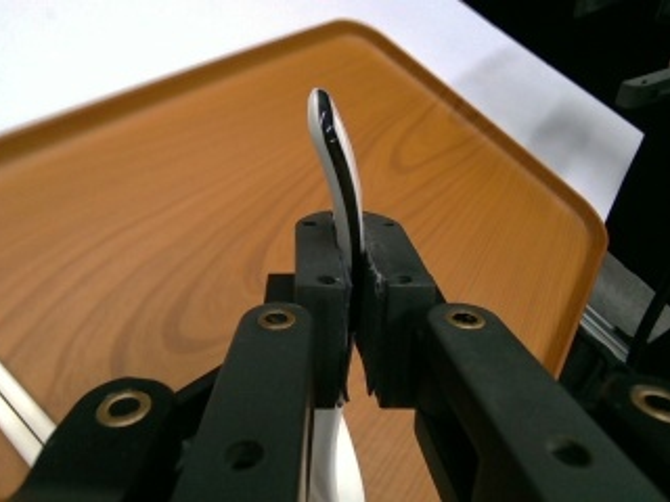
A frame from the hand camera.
**Work out which of the spoon at pixel column 338, row 178 and the tray at pixel column 132, row 210 is closer to the camera.**
spoon

**At what distance from the camera does the point at column 151, row 107 appear, in centimeters? Digits only.**
24.5

**Quick one: the point at column 174, row 201 nearer the lens than the point at column 294, row 388? Return a boolean.**
false

